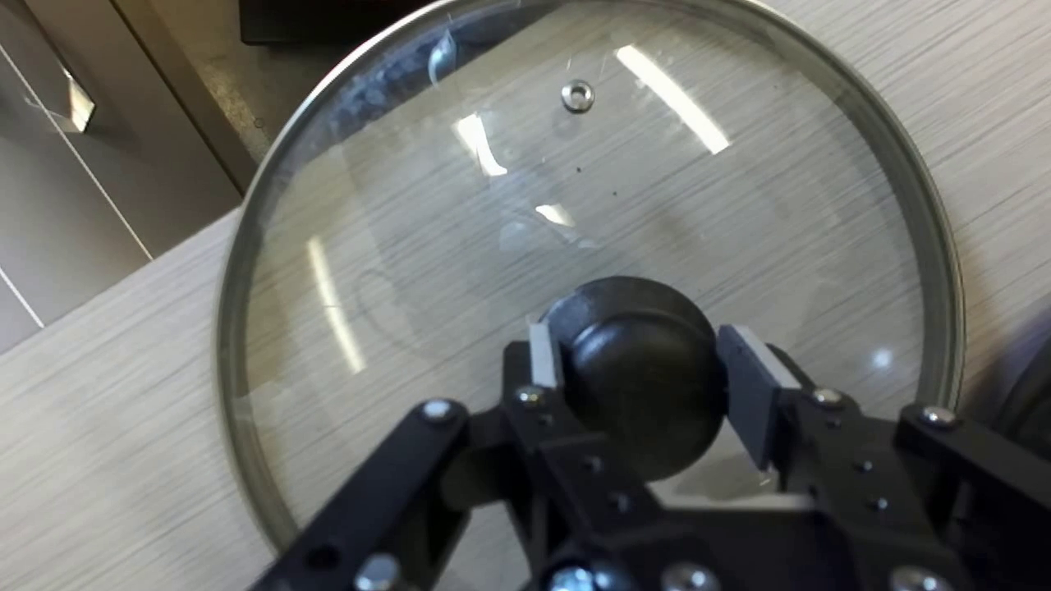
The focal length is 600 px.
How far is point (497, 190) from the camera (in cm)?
20.2
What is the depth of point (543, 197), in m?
0.203
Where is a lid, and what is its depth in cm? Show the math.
Location: (542, 146)
Opposite edges: (220, 304), (918, 156)
Span in pixels = √((918 - 220)² + (304 - 156)²) = 714 px
True span ≈ 23.4 cm
Depth = focal length × true span / span in pixels = 600 × 23.4 / 714 = 19.7 cm
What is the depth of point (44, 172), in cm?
55.2
